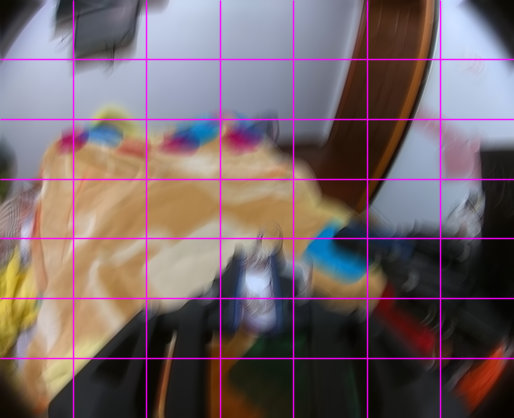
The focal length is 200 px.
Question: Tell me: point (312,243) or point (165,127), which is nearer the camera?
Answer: point (312,243)

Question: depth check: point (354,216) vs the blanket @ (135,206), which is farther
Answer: point (354,216)

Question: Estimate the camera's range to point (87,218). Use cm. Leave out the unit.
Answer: 28.1

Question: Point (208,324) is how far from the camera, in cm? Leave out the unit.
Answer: 6.6

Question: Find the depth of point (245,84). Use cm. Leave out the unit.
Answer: 126.4

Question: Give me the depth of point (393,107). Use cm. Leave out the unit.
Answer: 124.8

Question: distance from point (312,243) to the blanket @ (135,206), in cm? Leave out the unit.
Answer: 28.1

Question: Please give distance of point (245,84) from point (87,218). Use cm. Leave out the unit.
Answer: 137.7

